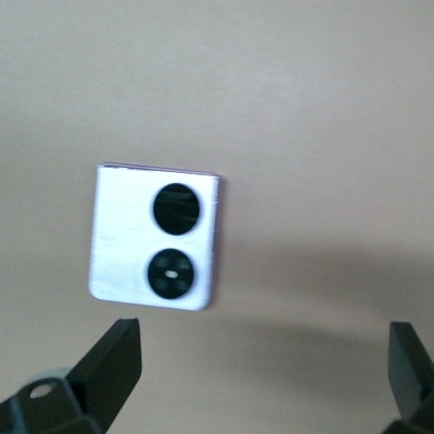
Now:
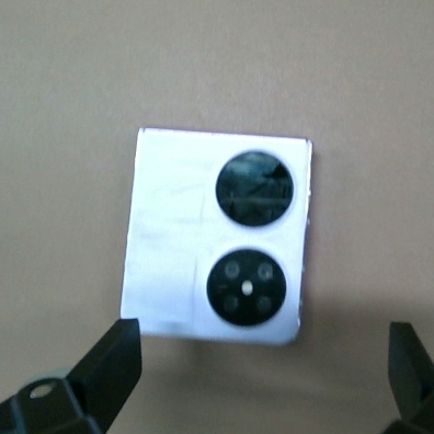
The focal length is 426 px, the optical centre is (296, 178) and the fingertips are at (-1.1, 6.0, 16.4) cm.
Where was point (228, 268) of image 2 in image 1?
[159, 261]
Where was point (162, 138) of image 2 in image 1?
[116, 172]
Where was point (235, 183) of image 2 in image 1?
[164, 205]
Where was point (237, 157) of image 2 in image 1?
[166, 187]
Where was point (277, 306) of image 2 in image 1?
[190, 286]
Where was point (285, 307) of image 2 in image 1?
[196, 287]
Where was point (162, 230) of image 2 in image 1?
[116, 234]
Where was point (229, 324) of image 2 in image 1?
[160, 297]
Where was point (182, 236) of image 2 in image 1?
[129, 238]
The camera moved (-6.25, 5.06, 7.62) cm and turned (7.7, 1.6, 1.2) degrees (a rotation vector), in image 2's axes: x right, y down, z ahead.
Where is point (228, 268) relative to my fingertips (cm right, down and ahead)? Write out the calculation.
Match in image 1: (159, 261)
Lens distortion: small
With the camera's turn undone = (159, 261) rotated by (-7.7, -1.6, -1.2) degrees = (143, 327)
Disparity in x = 143 - 228 = -85 px
Pixels from centre = 143 - 296 = -153 px
Depth = (focal length * move right - pixels from centre * move ahead) / disparity = (426 * (-6.25) - (-153) * 7.62) / (-85) = (-2662.5 - (-1165.86)) / (-85) = -1496.64 / (-85) = 17.6 cm
Right of the camera = (x - centre x) * depth / focal length = (228 - 296) * 17.6 / 426 = -2.8 cm
Down from the camera = (y - centre y) * depth / focal length = (268 - 178) * 17.6 / 426 = 3.7 cm
From the fingertips = (right, down, depth) - fingertips = (-2.8, 3.7, 17.6) - (-1.1, 6.0, 16.4) = (-1.7, -2.3, 1.2) cm
Between the fingers? no
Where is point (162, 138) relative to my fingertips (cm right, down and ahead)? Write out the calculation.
Match in image 1: (116, 172)
Lens distortion: small
With the camera's turn undone = (116, 172) rotated by (-7.7, -1.6, -1.2) degrees = (101, 234)
Disparity in y = 234 - 138 = 96 px
Pixels from centre = 234 - 178 = 56 px
Depth = (focal length * move down - pixels from centre * move ahead) / disparity = (426 * 5.06 - 56 * 7.62) / 96 = (2155.56 - 426.72) / 96 = 1728.84 / 96 = 18.0 cm
Right of the camera = (x - centre x) * depth / focal length = (162 - 296) * 18.0 / 426 = -5.7 cm
Down from the camera = (y - centre y) * depth / focal length = (138 - 178) * 18.0 / 426 = -1.7 cm
From the fingertips = (right, down, depth) - fingertips = (-5.7, -1.7, 18.0) - (-1.1, 6.0, 16.4) = (-4.6, -7.7, 1.6) cm
Between the fingers? no
